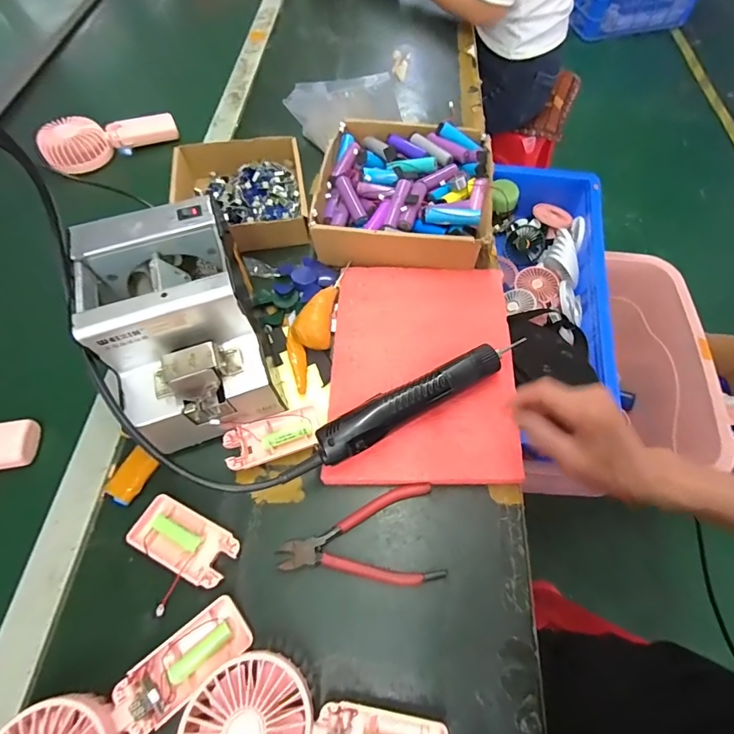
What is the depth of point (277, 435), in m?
0.43
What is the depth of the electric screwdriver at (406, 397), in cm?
43.9
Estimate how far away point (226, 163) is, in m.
0.55
